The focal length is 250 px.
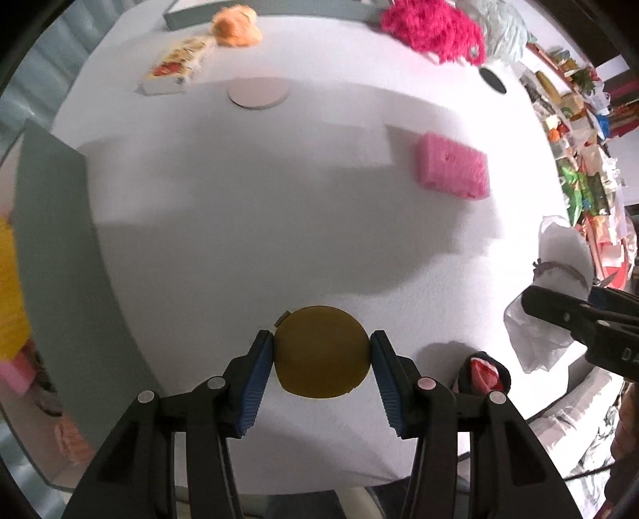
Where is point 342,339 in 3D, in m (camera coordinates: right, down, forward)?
(0.010, 0.031, 0.112)

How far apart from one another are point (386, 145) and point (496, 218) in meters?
0.150

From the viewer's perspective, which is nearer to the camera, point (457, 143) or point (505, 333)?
point (457, 143)

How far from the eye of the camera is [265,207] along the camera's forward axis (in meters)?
0.185

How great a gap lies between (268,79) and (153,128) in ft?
0.404

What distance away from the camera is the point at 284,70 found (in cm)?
18.6

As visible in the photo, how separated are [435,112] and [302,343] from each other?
272 millimetres

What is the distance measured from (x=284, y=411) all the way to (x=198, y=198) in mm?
192

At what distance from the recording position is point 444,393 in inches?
2.65

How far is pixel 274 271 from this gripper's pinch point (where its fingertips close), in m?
0.075

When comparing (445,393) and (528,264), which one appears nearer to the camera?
(445,393)

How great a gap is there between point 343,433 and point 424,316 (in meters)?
0.133

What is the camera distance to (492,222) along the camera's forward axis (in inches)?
8.67

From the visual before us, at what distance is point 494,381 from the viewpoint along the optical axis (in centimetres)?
16.7

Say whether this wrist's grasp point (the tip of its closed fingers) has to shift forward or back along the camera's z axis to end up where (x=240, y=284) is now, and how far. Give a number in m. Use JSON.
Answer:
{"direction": "forward", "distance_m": 0.051}

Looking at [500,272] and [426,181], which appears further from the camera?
[500,272]

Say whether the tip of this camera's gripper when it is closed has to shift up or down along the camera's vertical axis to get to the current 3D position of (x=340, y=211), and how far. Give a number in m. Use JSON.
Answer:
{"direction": "up", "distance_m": 0.084}

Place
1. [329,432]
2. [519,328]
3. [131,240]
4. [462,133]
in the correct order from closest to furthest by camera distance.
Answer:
[519,328] → [131,240] → [329,432] → [462,133]

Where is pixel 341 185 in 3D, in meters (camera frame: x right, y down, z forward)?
(0.016, -0.072, 0.194)

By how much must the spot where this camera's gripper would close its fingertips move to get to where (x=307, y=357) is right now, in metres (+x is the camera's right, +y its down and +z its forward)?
(-0.006, 0.005, -0.020)

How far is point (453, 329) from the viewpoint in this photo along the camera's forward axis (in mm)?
211

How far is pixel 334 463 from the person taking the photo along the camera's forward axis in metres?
0.193

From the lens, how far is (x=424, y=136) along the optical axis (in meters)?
0.184

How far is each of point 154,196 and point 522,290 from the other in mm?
408

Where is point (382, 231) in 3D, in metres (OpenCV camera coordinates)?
(0.050, -0.035, 0.199)

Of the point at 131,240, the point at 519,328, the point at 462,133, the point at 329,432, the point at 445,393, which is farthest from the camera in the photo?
the point at 462,133

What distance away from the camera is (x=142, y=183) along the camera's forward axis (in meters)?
0.167
